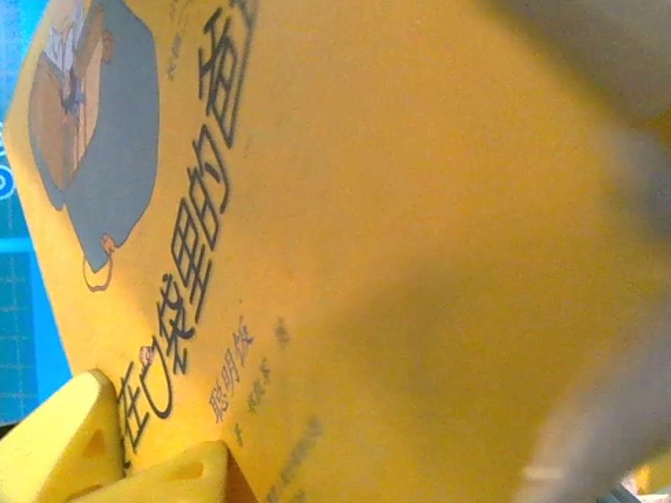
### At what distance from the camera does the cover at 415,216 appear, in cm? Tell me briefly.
I'd estimate 5.8 cm.

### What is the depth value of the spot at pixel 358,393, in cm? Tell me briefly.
About 6.3 cm.

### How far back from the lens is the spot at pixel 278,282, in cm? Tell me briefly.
7.5 cm, roughly.

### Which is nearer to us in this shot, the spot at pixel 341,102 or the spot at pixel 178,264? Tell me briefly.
That would be the spot at pixel 341,102.

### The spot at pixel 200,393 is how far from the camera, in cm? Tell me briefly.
It's about 9.1 cm away.

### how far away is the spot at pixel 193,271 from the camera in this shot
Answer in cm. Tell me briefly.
9.2 cm.

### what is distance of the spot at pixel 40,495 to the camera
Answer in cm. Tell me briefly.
Maybe 10.4 cm.

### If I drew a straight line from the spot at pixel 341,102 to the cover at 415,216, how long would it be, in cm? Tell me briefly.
Close to 1.8 cm.

